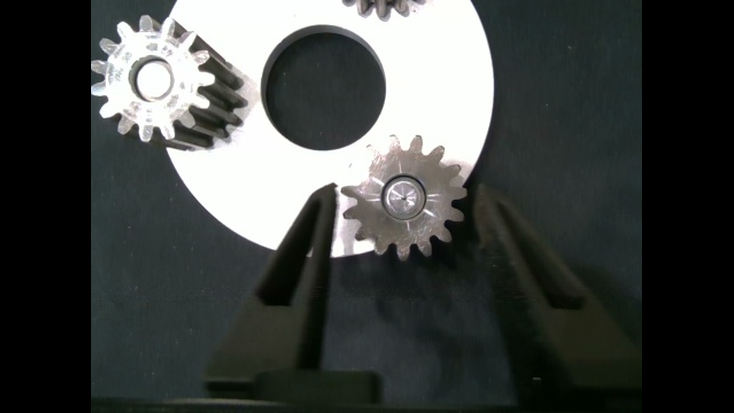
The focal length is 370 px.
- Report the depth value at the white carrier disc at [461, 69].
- 15.1 centimeters.
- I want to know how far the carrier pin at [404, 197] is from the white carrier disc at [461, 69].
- 6.5 centimeters.
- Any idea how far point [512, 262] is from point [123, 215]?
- 15.7 centimeters.
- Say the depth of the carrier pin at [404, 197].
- 12.6 centimeters.
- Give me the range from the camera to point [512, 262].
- 9.1 centimeters.
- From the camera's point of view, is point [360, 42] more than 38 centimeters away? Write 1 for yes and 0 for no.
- 0
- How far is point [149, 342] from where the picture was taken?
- 16.2 centimeters.
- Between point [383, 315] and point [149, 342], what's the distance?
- 10.1 centimeters.
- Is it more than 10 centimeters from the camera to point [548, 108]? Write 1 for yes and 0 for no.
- 1
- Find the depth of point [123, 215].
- 16.1 centimeters.
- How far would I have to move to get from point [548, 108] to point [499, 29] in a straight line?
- 4.0 centimeters.
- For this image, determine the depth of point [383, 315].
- 16.1 centimeters.
